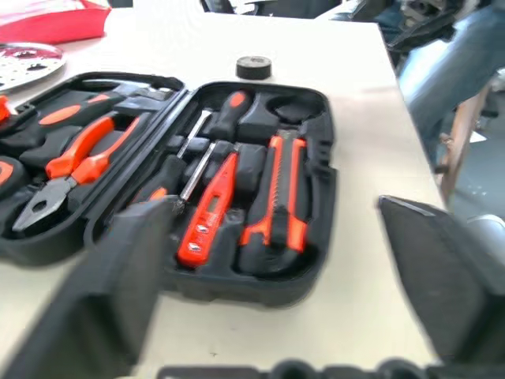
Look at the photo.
Measure the width of the orange-and-black handle near (274, 234) from the image. In centimeters, please. Just the number. Answer: 3.6
